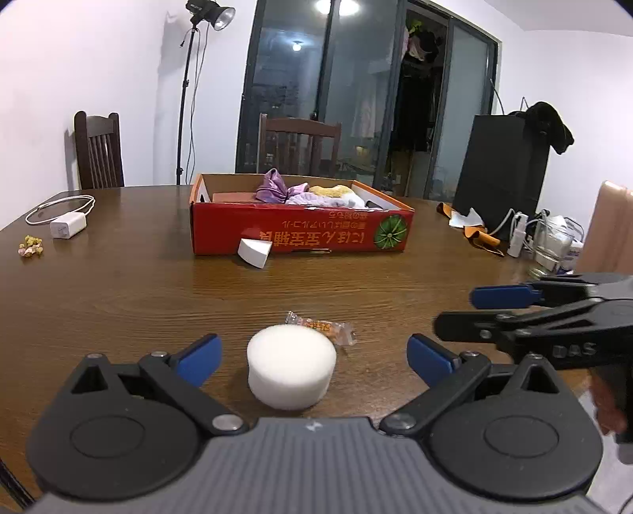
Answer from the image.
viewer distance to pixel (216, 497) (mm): 36
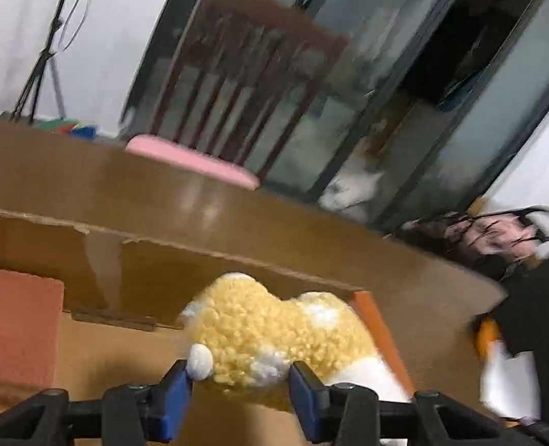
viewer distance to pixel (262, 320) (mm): 143
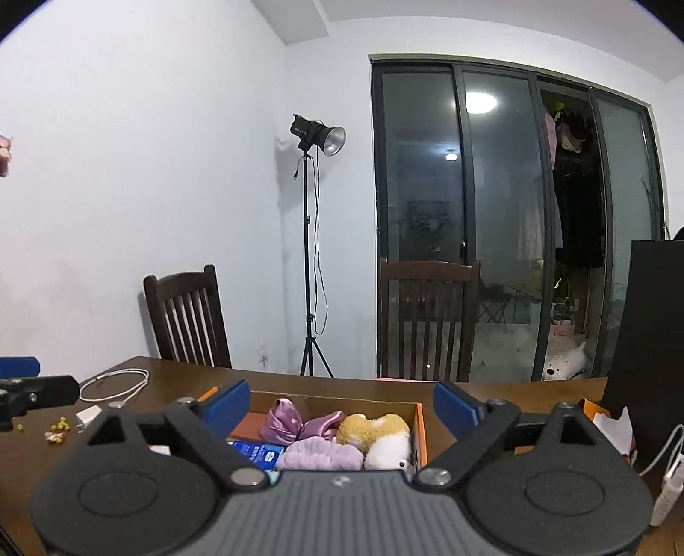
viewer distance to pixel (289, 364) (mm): 2119
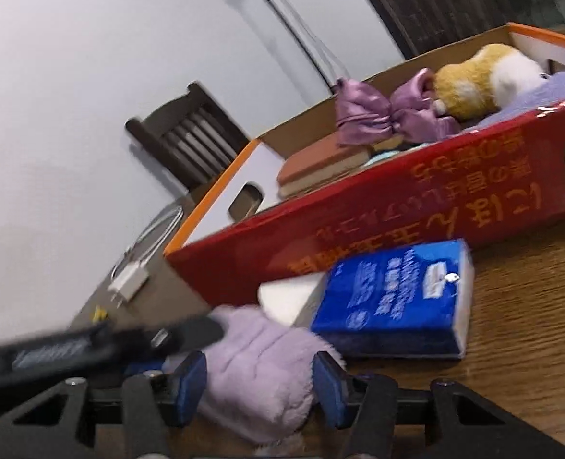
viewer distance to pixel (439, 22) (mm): 956
